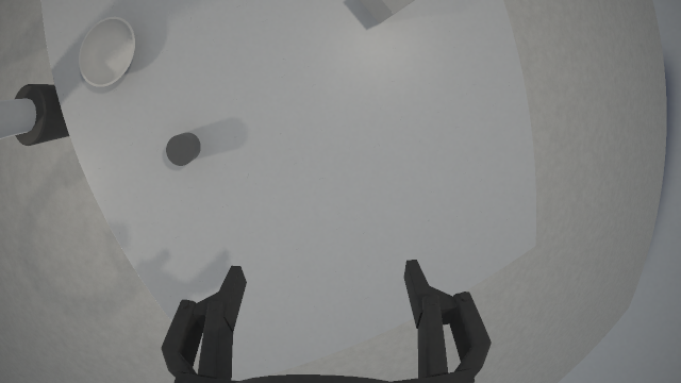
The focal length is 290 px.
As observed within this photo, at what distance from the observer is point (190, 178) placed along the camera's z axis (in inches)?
13.22

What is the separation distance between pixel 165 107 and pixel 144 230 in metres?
0.170

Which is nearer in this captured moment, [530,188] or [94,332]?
[530,188]

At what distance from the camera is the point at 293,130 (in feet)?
1.151

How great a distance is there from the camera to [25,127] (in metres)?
0.214

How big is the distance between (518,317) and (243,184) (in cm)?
222.5

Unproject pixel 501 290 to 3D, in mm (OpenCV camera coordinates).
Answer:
(1025, 632, 1571)

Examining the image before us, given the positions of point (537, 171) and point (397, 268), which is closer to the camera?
point (397, 268)

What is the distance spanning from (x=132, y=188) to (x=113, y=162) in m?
0.046

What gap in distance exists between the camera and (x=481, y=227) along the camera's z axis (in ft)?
1.539

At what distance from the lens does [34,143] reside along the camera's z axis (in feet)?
0.791

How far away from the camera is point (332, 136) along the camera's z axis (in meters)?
0.365

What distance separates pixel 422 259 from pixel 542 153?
1.375 m

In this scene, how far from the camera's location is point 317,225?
39.4 cm

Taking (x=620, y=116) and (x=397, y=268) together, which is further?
(x=620, y=116)

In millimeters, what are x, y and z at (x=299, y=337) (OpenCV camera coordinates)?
(-69, 248, 445)

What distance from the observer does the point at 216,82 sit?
1.022 feet
